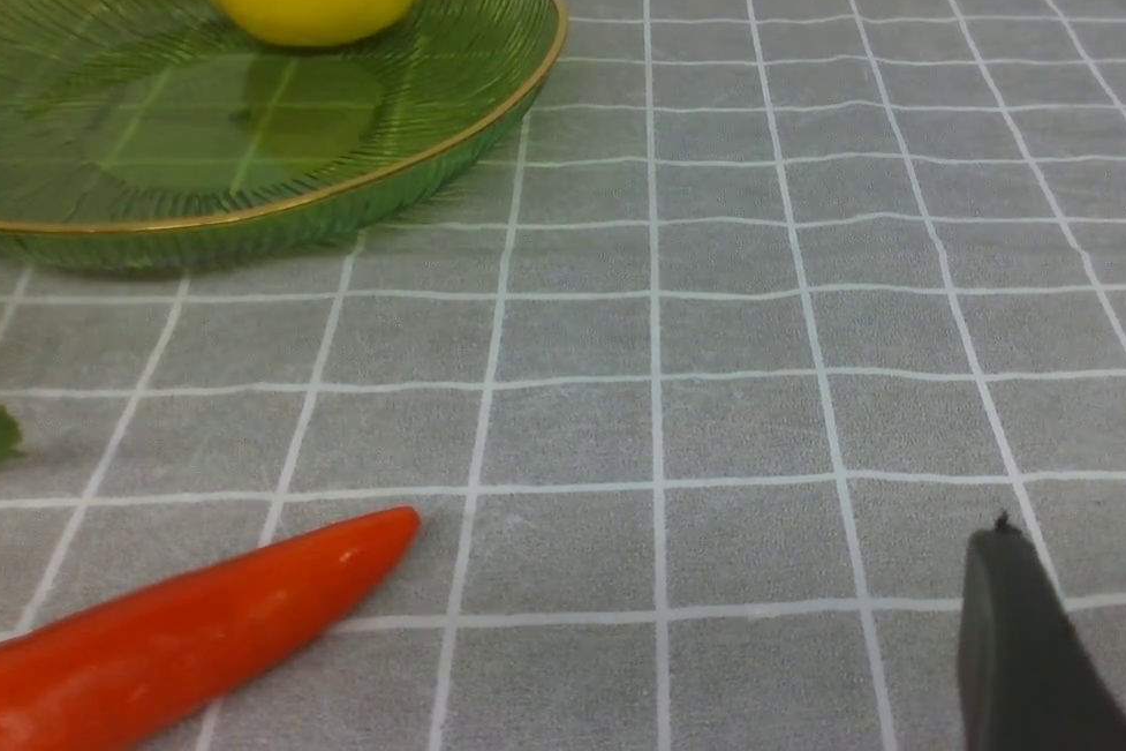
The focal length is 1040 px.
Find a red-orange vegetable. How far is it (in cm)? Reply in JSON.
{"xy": [92, 683], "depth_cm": 19.9}
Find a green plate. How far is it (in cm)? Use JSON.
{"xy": [168, 147], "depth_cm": 37.8}
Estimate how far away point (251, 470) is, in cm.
27.2
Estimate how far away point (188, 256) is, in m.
0.310
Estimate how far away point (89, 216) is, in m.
0.346
